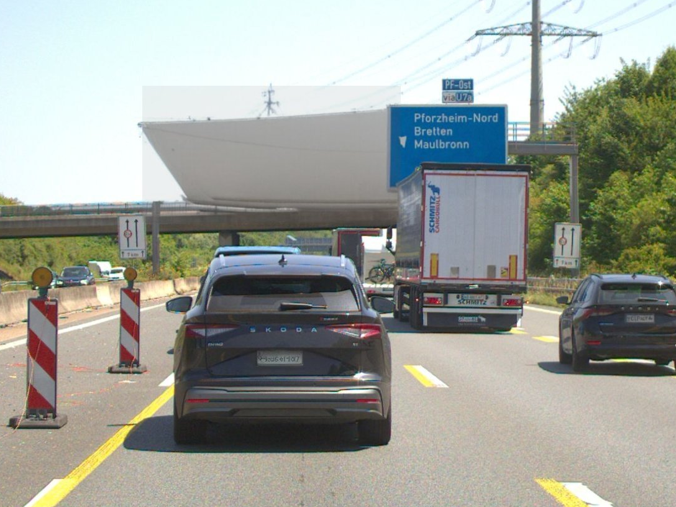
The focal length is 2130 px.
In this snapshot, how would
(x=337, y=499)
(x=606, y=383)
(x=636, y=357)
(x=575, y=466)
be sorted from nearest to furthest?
(x=337, y=499) < (x=575, y=466) < (x=606, y=383) < (x=636, y=357)

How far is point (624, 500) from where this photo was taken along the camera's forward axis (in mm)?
13908

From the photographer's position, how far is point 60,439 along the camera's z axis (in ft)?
59.8

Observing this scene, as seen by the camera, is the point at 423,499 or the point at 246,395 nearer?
the point at 423,499

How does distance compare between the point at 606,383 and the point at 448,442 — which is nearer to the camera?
the point at 448,442

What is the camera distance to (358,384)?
1658cm

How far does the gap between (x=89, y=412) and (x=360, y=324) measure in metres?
5.64

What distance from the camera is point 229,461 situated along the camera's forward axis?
1651 cm

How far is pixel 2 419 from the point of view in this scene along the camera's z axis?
2046cm

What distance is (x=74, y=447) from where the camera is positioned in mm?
17682

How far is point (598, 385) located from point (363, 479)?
12901mm

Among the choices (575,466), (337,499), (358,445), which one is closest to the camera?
(337,499)

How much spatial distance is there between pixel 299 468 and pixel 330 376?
3.22 ft

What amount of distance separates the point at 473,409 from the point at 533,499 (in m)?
8.72

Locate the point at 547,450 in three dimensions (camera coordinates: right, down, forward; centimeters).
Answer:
(174, 163, 1762)

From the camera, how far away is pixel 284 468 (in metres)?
16.0

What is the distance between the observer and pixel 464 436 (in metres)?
19.2

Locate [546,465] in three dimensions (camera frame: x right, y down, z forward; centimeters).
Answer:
(160, 162, 1627)

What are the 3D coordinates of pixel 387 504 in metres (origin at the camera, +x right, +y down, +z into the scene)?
(0.32, 1.59, 13.56)

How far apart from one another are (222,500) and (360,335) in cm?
331

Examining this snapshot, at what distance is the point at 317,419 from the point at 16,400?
7.60 metres

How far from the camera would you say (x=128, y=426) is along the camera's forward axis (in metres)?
19.9

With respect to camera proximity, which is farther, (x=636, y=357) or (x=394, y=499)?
(x=636, y=357)
